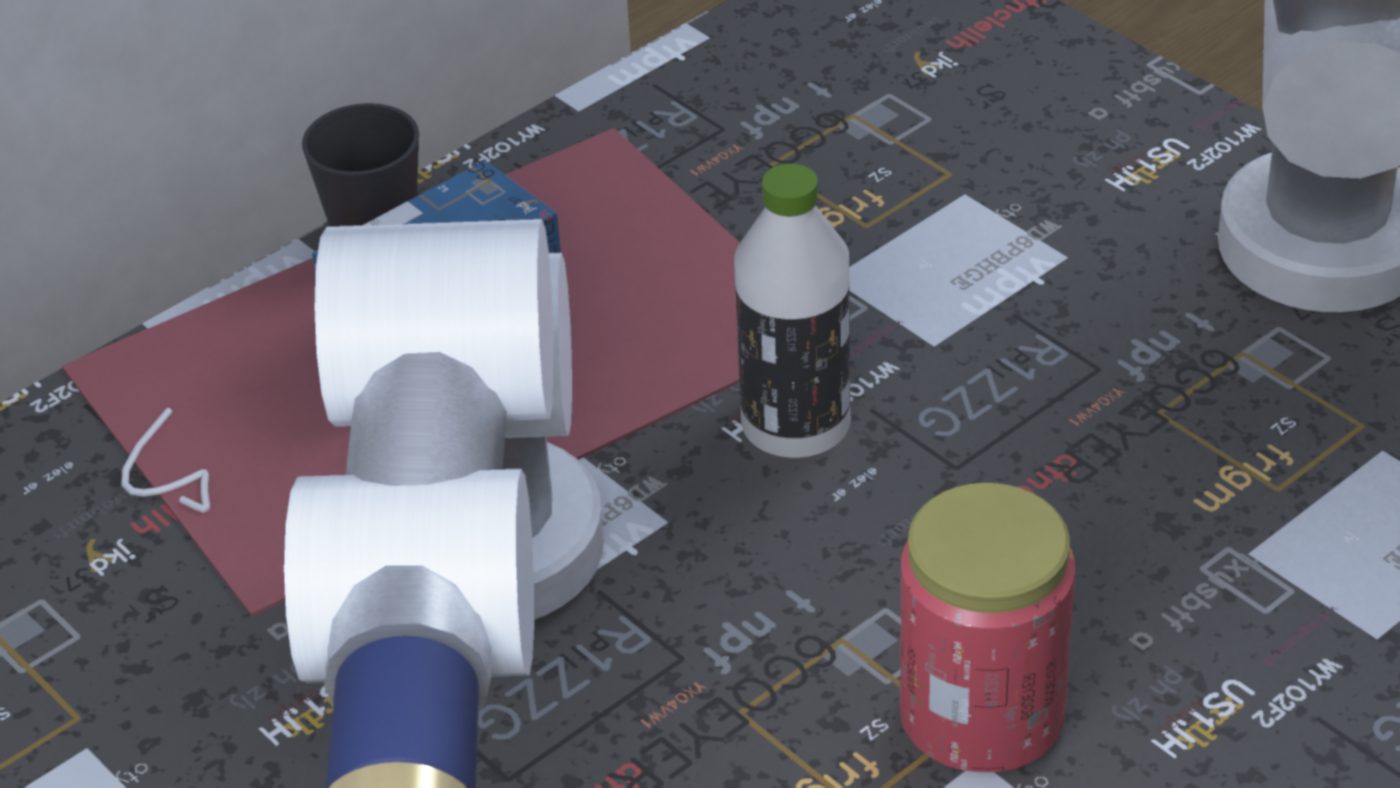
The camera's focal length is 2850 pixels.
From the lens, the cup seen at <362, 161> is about 1.80 m away.
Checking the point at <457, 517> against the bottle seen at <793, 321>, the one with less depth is the point at <457, 517>.
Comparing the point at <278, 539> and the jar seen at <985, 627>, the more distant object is the point at <278, 539>.
